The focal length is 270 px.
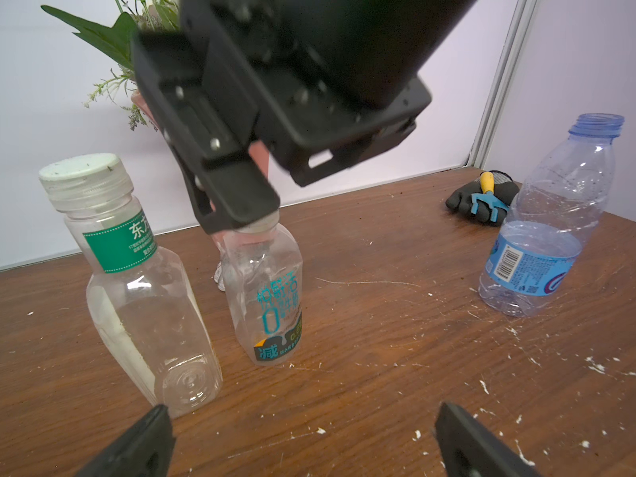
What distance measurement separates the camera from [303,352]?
281 millimetres

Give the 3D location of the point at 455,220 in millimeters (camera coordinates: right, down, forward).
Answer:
(256, -29, 526)

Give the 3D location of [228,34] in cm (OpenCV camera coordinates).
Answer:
(-2.5, -5.2, 7.6)

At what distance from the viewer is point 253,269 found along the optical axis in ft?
0.695

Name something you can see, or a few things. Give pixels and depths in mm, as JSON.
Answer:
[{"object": "dark-labelled bottle", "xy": [269, 297], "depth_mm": 227}, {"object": "blue-labelled bottle", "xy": [536, 247], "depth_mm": 280}, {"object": "small rake", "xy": [487, 194], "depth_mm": 534}]

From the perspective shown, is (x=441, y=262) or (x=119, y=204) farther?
(x=441, y=262)

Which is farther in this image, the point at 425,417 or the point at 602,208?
the point at 602,208

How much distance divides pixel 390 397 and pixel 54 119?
0.574 m

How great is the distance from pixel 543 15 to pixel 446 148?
0.873 feet

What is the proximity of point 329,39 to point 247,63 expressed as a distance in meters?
0.025

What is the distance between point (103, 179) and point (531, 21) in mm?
831

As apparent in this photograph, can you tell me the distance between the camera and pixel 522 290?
30.2cm

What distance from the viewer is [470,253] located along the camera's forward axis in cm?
43.7

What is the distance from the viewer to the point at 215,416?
8.79 inches

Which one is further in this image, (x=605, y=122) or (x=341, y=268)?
(x=341, y=268)

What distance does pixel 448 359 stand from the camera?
0.279 metres

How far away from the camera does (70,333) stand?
0.295 meters

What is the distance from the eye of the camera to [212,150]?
0.085 meters
